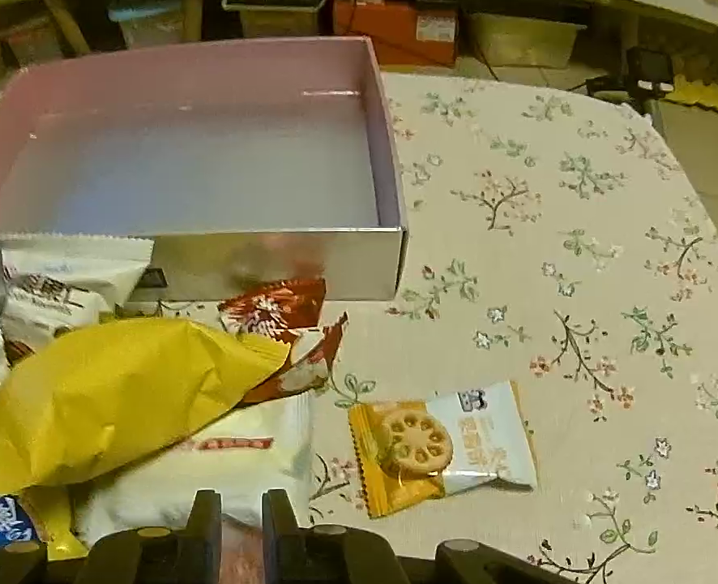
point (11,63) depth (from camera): 43 in.
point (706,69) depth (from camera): 45 in.
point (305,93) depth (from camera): 16 in.
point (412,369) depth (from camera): 11 in.
